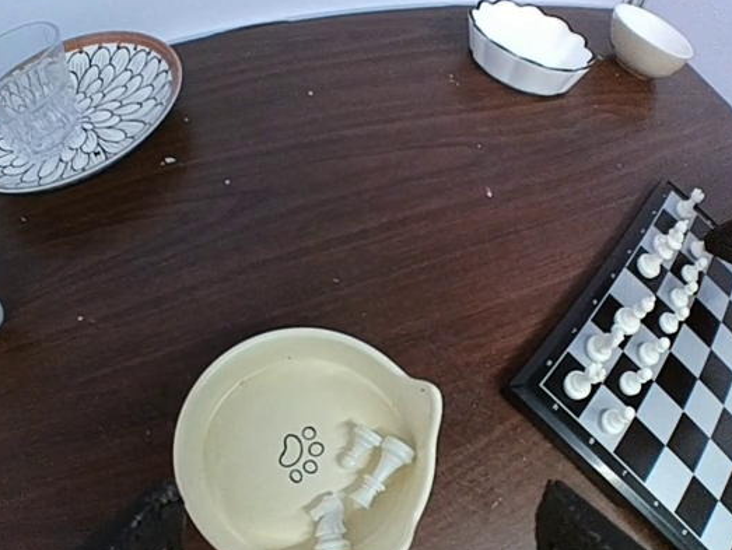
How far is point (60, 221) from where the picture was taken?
0.30 meters

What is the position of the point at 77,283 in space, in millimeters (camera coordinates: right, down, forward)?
(-194, 6, 277)

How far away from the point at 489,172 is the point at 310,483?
0.27 metres

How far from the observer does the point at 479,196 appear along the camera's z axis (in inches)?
13.95

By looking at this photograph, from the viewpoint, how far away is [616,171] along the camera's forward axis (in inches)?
15.60

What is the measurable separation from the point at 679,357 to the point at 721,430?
64mm

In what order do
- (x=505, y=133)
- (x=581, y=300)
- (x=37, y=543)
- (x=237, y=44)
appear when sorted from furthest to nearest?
1. (x=237, y=44)
2. (x=505, y=133)
3. (x=581, y=300)
4. (x=37, y=543)

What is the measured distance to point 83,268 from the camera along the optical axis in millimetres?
284

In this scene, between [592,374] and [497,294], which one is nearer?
[592,374]

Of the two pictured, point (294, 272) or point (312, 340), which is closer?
point (312, 340)

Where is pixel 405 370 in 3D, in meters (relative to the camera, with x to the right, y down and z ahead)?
(0.023, 0.057, 0.277)

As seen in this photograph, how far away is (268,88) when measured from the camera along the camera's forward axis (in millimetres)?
395

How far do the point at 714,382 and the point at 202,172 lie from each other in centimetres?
41.4

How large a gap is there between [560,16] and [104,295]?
65.5 centimetres

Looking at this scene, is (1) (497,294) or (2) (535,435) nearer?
(2) (535,435)

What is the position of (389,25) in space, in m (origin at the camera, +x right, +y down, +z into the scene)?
(0.027, -0.277, 0.475)

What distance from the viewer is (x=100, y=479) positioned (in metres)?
0.22

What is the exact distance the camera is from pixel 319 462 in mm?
233

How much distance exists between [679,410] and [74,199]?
46.2cm

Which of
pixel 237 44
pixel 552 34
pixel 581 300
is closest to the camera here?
pixel 581 300

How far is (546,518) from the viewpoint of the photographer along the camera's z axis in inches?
3.47

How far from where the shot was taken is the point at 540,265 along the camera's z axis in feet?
1.08

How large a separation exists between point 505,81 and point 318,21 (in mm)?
213
